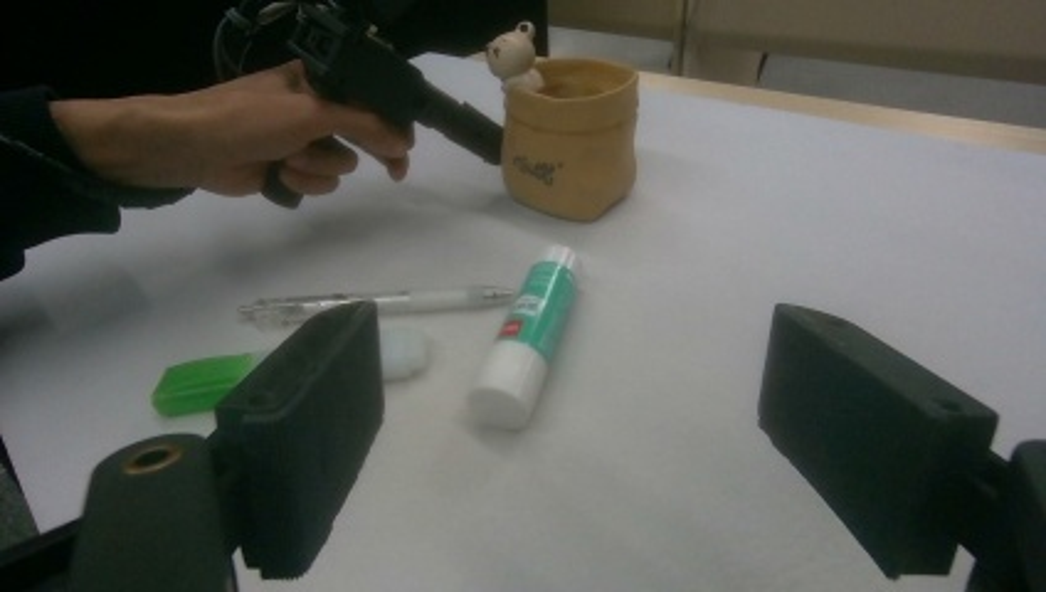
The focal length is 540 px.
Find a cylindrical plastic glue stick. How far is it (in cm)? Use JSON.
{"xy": [506, 388], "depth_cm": 20.1}
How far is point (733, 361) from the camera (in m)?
0.231
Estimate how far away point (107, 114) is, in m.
0.255
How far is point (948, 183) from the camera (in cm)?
32.1
